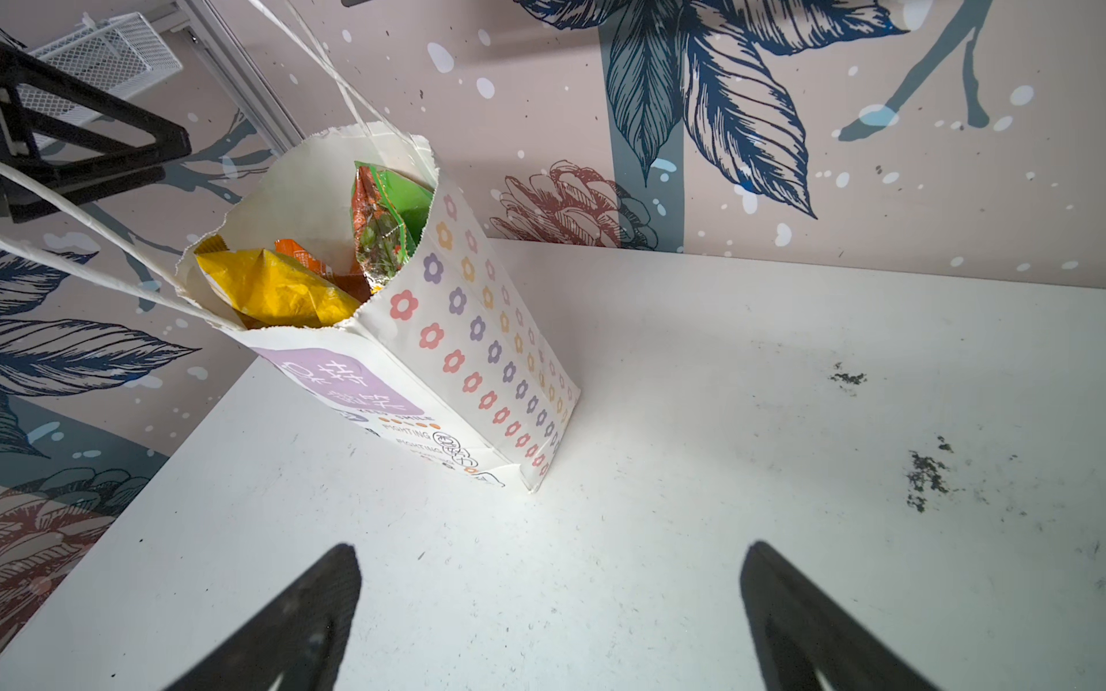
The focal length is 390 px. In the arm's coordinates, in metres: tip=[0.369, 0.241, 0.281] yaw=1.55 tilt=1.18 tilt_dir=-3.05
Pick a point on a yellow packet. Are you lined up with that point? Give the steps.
Yellow packet: at (259, 279)
Going straight down, the gripper lands at: (641, 654)
Gap right in the image ≈ -0.192 m
Gap up in the image ≈ 0.160 m
Image right, in the arm's axes = (cos(yaw), sin(yaw)) = (cos(1.55), sin(1.55)) = (0.021, 1.000)
Image up, in the arm's axes = (-sin(yaw), cos(yaw)) = (-1.000, 0.021)
Move = gap right * image right + gap up * image up = -0.192 * (0.021, 1.000) + 0.160 * (-1.000, 0.021) = (-0.164, -0.189) m
Target = tip + move = (0.369, 0.241) + (-0.164, -0.189) = (0.205, 0.052) m
Distance to move = sqrt((-0.164)^2 + (-0.189)^2) = 0.250 m
Lined up (within 0.02 m)? 0.250 >= 0.02, so no
